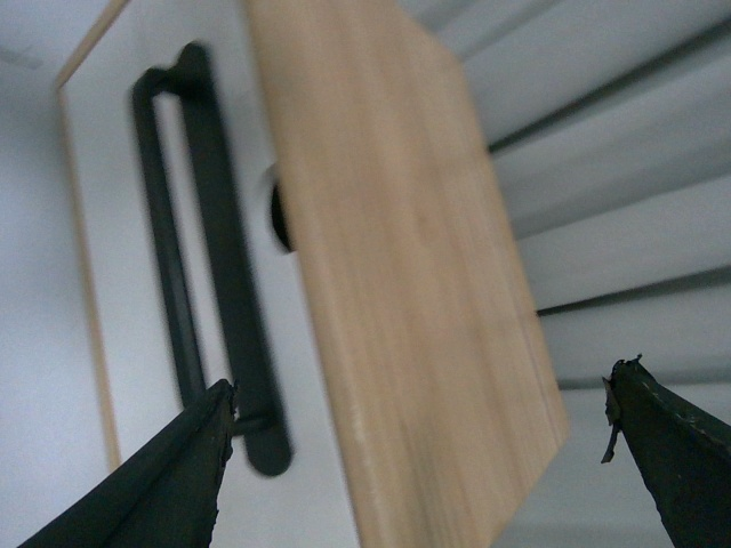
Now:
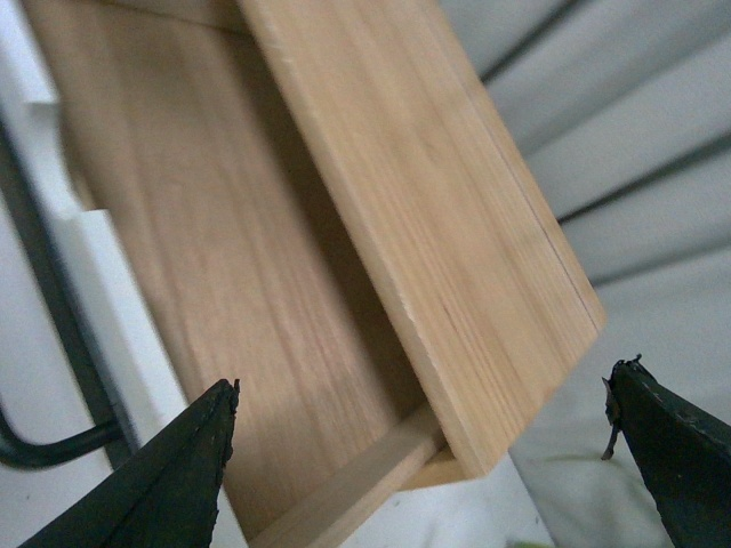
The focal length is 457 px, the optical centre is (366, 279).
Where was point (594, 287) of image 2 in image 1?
[561, 391]
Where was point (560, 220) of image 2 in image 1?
[540, 313]
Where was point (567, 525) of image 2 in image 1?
out of view
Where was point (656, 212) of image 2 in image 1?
[640, 329]
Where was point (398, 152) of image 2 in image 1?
[386, 224]
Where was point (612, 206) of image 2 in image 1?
[597, 311]
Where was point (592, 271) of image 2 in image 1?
[563, 373]
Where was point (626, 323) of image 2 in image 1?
[588, 434]
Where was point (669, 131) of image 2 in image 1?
[669, 252]
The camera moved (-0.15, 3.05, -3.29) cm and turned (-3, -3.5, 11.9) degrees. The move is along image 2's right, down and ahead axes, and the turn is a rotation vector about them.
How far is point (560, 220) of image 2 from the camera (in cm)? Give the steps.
In image 1: (540, 313)
Lens distortion: small
Corrected for the turn = (540, 313) rotated by (3, 3.5, -11.9) degrees = (573, 249)
Parallax in y = 249 - 220 = 29 px
Pixels from centre = 249 - 279 = -30 px
Depth = (focal length * move down - pixels from centre * move ahead) / parallax = (457 * 3.05 - (-30) * (-3.29)) / 29 = (1393.85 - 98.7) / 29 = 1295.15 / 29 = 44.7 cm
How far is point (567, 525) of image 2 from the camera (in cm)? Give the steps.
In image 1: out of view, so can't triangulate
Depth ≈ 53.8 cm
